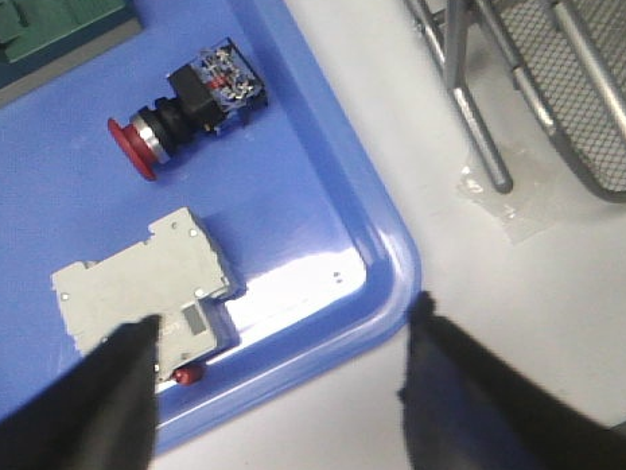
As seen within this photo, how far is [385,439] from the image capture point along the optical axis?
32.5 cm

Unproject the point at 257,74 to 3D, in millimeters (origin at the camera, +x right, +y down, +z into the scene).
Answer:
(-30, -86, 352)

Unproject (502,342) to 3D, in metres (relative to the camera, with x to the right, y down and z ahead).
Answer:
(0.091, 0.052, 0.328)

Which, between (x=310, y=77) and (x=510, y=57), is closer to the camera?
(x=510, y=57)

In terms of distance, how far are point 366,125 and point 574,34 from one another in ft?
0.481

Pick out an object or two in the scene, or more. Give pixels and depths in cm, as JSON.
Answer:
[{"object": "green block", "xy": [8, 37], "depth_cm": 32.8}, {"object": "white block", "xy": [148, 299], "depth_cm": 30.3}, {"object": "button", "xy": [189, 111], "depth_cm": 32.0}]

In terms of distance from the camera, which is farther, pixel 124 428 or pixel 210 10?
pixel 210 10

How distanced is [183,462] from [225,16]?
235 mm

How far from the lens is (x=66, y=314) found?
0.304 metres

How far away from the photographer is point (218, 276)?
30.3cm

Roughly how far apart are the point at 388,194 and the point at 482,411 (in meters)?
0.227

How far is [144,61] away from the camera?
0.357m

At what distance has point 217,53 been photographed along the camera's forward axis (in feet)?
1.065

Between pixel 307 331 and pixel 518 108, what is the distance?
0.157m

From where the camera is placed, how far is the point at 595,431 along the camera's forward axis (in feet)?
0.268

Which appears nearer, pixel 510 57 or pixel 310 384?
pixel 510 57

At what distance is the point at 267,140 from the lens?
346 millimetres

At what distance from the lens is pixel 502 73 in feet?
1.140
